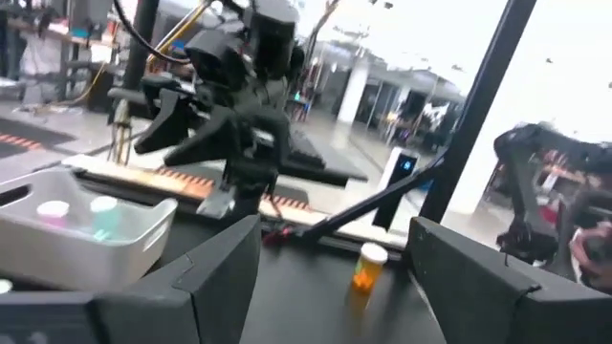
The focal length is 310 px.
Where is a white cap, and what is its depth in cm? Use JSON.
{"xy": [375, 253], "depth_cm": 51.7}
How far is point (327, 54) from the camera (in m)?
4.618
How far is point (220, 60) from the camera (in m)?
0.296
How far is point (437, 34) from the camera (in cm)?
436.5
